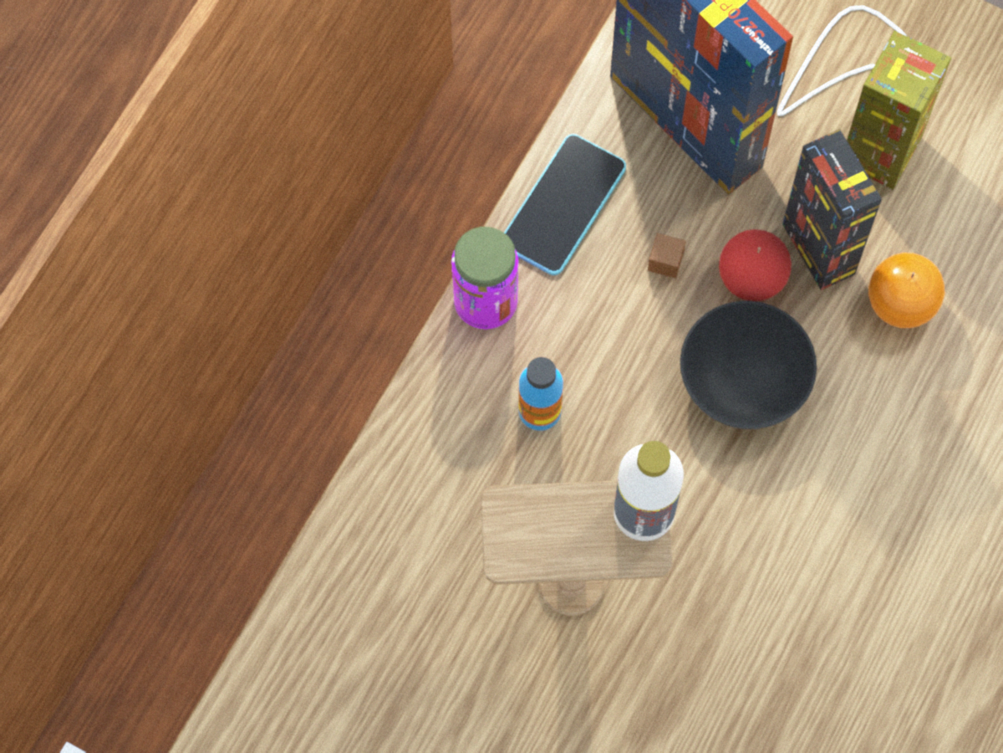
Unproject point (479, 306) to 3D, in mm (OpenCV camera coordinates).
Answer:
(-23, -73, 2451)

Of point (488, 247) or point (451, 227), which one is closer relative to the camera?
point (488, 247)

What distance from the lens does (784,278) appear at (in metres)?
2.482

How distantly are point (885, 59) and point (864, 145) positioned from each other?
12.7 cm

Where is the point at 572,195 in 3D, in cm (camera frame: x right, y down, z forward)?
(7.7, -19.8, 256.2)

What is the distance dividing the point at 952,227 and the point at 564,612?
608mm

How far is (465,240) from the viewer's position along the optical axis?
2412 mm

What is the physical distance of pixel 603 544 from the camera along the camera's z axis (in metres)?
2.229

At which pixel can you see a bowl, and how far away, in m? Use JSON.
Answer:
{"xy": [748, 365], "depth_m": 2.496}

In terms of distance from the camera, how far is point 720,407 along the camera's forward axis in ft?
8.115

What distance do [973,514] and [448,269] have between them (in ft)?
3.875

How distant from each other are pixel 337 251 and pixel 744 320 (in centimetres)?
106.9

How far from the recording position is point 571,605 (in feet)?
7.877

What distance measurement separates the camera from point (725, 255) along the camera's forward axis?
2487mm

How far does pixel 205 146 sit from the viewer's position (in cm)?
269.8

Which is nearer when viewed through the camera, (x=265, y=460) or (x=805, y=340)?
(x=805, y=340)

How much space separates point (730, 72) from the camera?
2347mm

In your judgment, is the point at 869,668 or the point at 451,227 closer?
the point at 869,668
